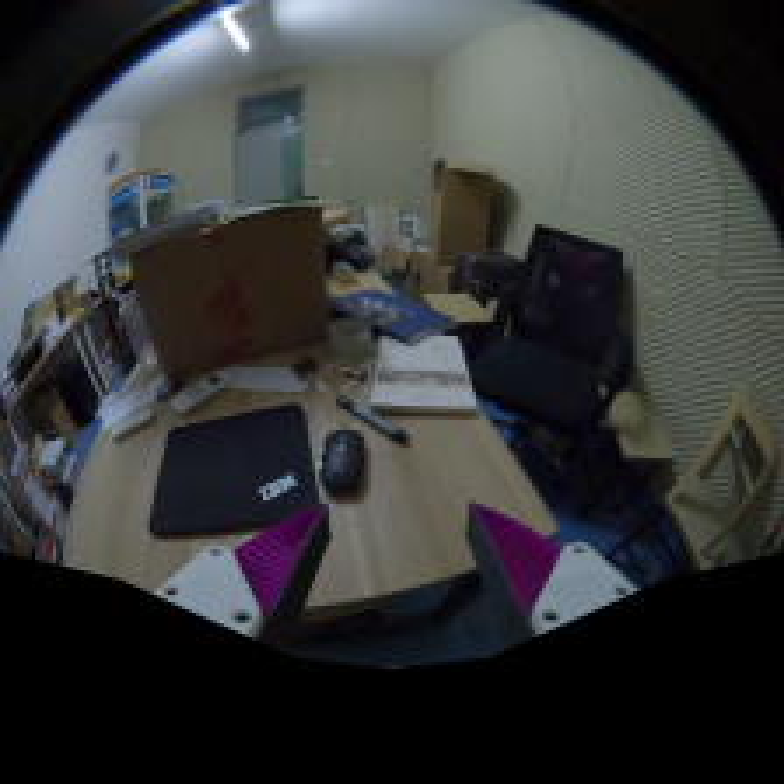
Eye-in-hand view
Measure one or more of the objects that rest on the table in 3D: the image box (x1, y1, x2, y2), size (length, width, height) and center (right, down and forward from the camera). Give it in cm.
black computer mouse: [318, 430, 364, 494], [7.8, 5.3, 3.5], [-6.3, 9.3, 38.2] cm
black pen: [336, 396, 406, 444], [13.7, 1.7, 1.5], [-3.3, 4.2, 46.3] cm

